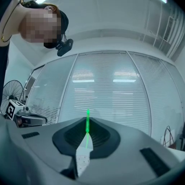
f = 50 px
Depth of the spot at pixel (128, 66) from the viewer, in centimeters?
Around 75.8 cm.

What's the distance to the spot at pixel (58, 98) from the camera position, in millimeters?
I'd estimate 660 mm.

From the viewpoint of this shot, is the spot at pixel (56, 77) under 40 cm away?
no

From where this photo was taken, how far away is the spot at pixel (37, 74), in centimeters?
The spot at pixel (37, 74) sits about 118.8 cm away.

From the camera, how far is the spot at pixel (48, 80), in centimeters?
Maybe 84.4 cm.

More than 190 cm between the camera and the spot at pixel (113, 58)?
no

